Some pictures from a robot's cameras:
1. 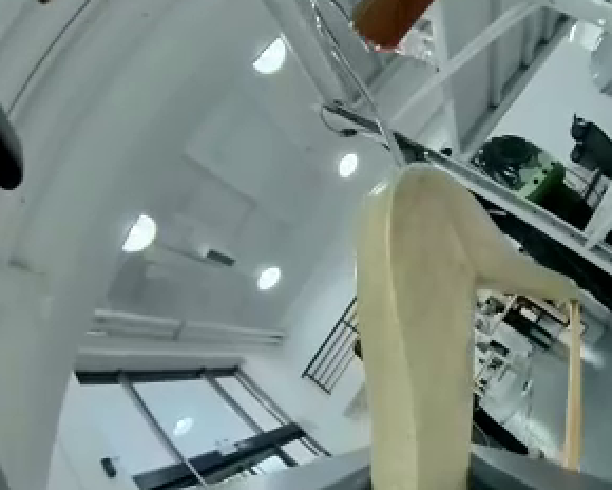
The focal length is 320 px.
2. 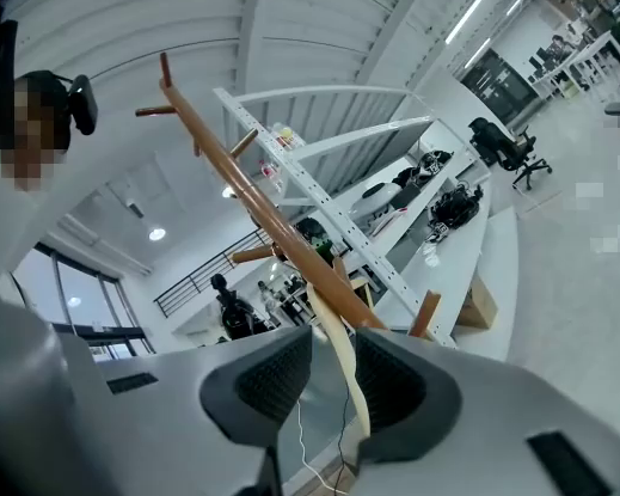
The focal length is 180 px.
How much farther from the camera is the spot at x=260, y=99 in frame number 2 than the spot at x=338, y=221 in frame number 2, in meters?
approximately 0.16 m
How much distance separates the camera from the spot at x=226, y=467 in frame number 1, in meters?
approximately 3.62 m
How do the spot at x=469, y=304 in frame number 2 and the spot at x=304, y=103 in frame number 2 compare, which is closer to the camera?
the spot at x=469, y=304 in frame number 2
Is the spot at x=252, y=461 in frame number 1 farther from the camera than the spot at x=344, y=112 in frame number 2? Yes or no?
yes
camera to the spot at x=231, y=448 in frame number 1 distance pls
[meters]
approximately 3.94 m
